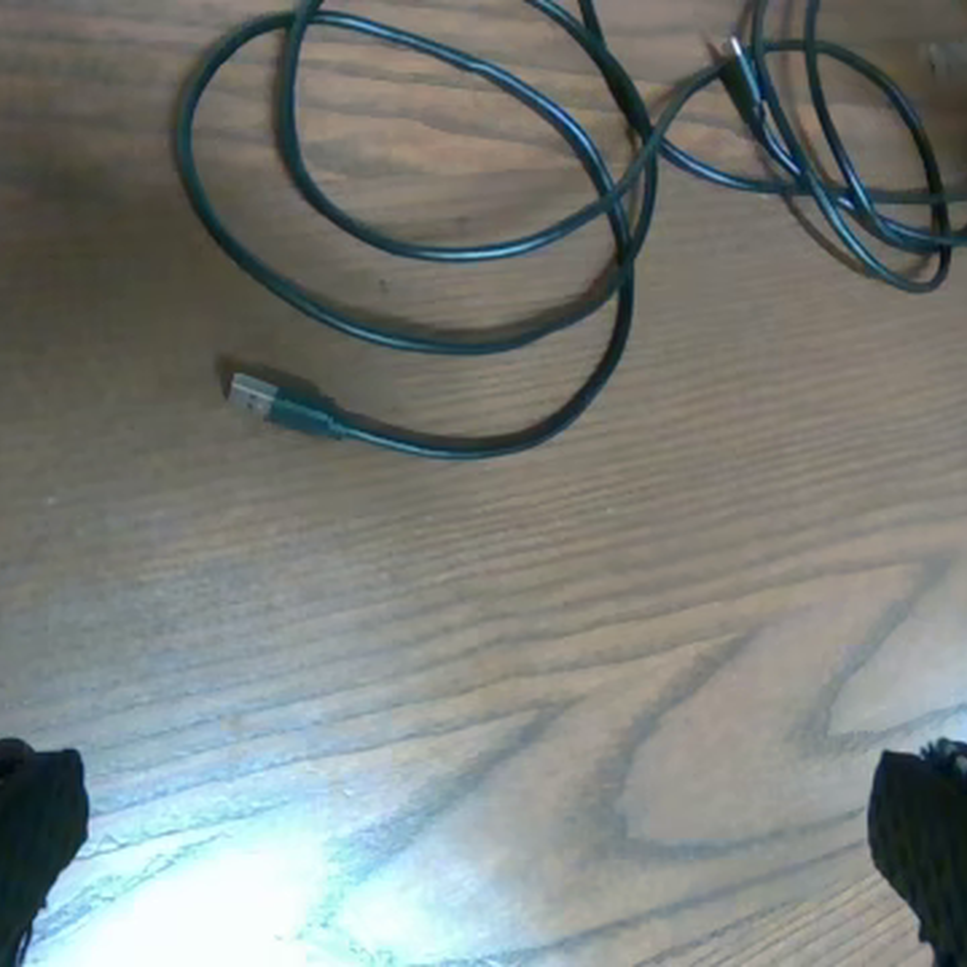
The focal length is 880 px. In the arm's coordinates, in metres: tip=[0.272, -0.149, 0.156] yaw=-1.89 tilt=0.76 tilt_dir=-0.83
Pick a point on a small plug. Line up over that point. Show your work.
Small plug: at (302, 412)
Going straight down, the gripper lands at: (229, 705)
Error right in the image ≈ 0.014 m
Error up in the image ≈ 0.084 m
Image right, in the arm's axes = (cos(yaw), sin(yaw)) = (cos(-1.89), sin(-1.89)) = (-0.314, -0.949)
Image up, in the arm's axes = (-sin(yaw), cos(yaw)) = (0.949, -0.314)
Move = error right × image right + error up × image up = 0.014 × (-0.314, -0.949) + 0.084 × (0.949, -0.314) = (0.075, -0.040) m
Target = tip + move = (0.272, -0.149) + (0.075, -0.040) = (0.347, -0.189) m
Length of the move = √(0.075² + (-0.040)²) = 0.085 m
Lined up before moving (within 0.02 m)? 0.085 ≥ 0.02, so no
